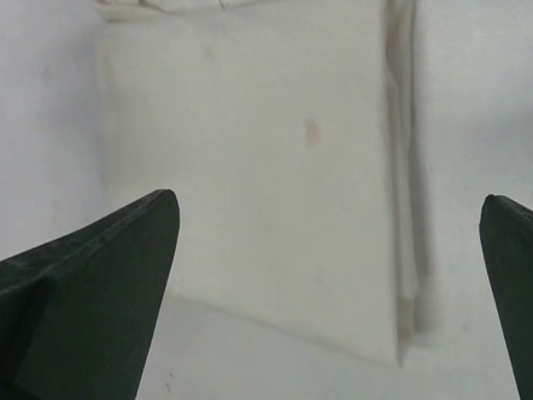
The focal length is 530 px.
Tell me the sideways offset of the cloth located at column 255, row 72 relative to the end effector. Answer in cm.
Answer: left: 5.2 cm
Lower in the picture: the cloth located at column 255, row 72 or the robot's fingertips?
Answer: the robot's fingertips
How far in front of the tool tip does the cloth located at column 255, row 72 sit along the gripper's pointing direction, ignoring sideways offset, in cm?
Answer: 17.6 cm
